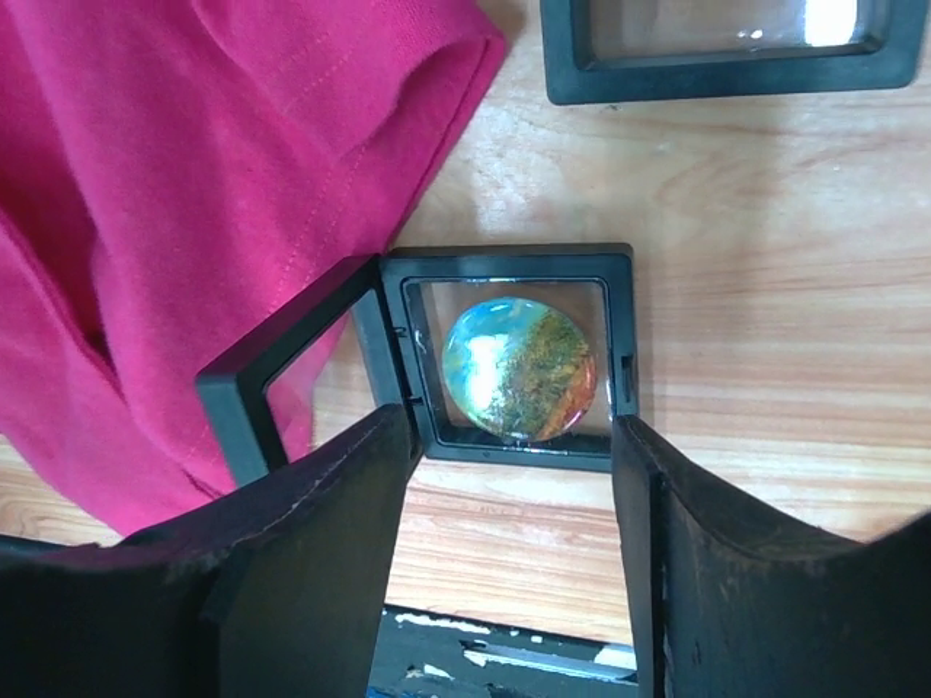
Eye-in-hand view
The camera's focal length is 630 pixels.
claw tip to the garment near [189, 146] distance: 4.2 inches
